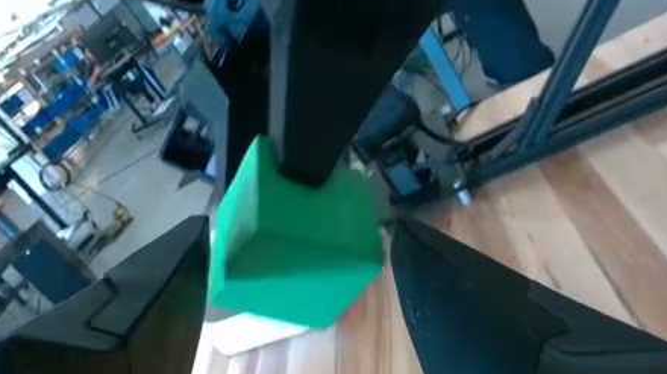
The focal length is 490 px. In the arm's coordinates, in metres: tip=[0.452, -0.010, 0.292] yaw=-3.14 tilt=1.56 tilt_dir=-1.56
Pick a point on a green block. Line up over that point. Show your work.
Green block: at (296, 255)
Spot straight below the gripper: (309, 241)
Gap right in the picture ~ -0.001 m
Gap up in the picture ~ -0.011 m
Picture right, in the arm's axes = (cos(yaw), sin(yaw)) = (cos(-3.14), sin(-3.14)) = (-1.000, -0.002)
Picture up, in the arm's axes = (-sin(yaw), cos(yaw)) = (0.002, -1.000)
Move = gap right * picture right + gap up * picture up = -0.001 * (-1.000, -0.002) + (-0.011) * (0.002, -1.000) = (0.001, 0.011) m
New position = tip + move = (0.452, -0.010) + (0.001, 0.011) = (0.453, 0.001) m
Length of the move = sqrt(0.001**2 + 0.011**2) = 0.011 m
Lined up to begin with (within 0.02 m)? 0.011 < 0.02, so yes
